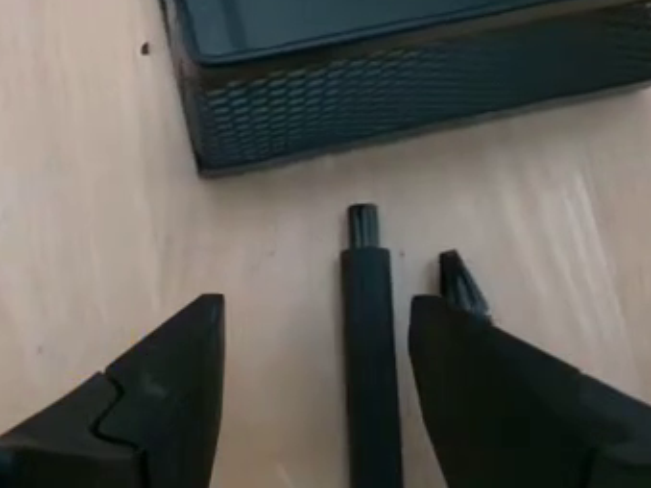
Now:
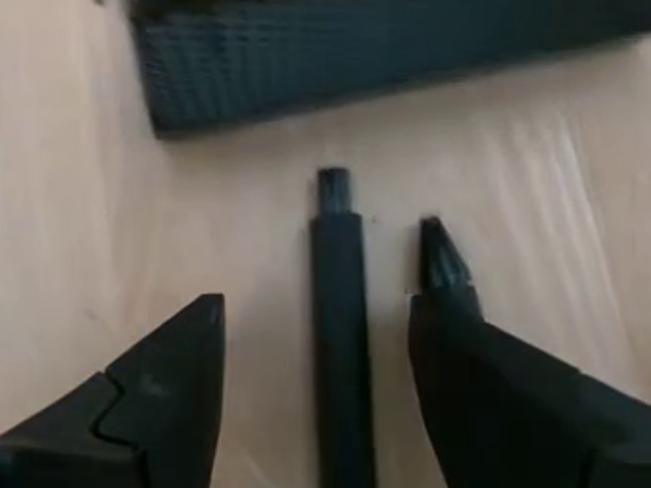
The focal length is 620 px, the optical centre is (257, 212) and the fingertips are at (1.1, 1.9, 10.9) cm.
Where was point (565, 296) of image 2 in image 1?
[578, 327]
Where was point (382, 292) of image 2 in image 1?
[407, 319]
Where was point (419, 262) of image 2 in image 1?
[439, 291]
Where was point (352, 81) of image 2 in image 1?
[380, 126]
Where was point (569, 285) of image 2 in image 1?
[582, 316]
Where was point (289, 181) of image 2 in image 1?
[322, 216]
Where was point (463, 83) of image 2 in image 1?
[482, 126]
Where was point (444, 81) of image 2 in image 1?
[465, 124]
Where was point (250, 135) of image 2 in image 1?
[286, 174]
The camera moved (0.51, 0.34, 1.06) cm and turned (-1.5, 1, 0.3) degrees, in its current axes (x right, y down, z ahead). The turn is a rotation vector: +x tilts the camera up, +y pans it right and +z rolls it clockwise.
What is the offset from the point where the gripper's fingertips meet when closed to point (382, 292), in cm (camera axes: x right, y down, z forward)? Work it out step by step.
Match in image 1: (407, 319)
Lens distortion: small
With the camera's turn undone = (407, 319) rotated by (1.5, -1, -0.3) degrees = (396, 301)
Parallax in x = 396 - 382 = 14 px
Pixels from centre = 396 - 257 = 139 px
Depth = (focal length · move right - pixels from centre · move ahead) / parallax = (620 · 0.51 - 139 · 1.06) / 14 = (316.2 - 147.34) / 14 = 168.86 / 14 = 12.1 cm
Right of the camera = (x - centre x) · depth / focal length = (382 - 257) · 12.1 / 620 = 2.4 cm
Down from the camera = (y - centre y) · depth / focal length = (292 - 212) · 12.1 / 620 = 1.6 cm
Offset = (right, down, depth) - fingertips = (2.4, 1.6, 12.1) - (1.1, 1.9, 10.9) = (1.3, -0.3, 1.2) cm
Between the fingers? maybe
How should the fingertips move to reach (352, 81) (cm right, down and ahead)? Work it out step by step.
Match in image 1: (380, 126)
Lens distortion: small
With the camera's turn undone = (380, 126) rotated by (1.5, -1, -0.3) degrees = (369, 109)
Parallax in y = 109 - 81 = 28 px
Pixels from centre = 109 - 212 = -103 px
Depth = (focal length · move down - pixels from centre · move ahead) / parallax = (620 · 0.34 - (-103) · 1.06) / 28 = (210.8 - (-109.18)) / 28 = 319.98 / 28 = 11.4 cm
Right of the camera = (x - centre x) · depth / focal length = (352 - 257) · 11.4 / 620 = 1.7 cm
Down from the camera = (y - centre y) · depth / focal length = (81 - 212) · 11.4 / 620 = -2.4 cm
Offset = (right, down, depth) - fingertips = (1.7, -2.4, 11.4) - (1.1, 1.9, 10.9) = (0.6, -4.3, 0.5) cm
Between the fingers? no
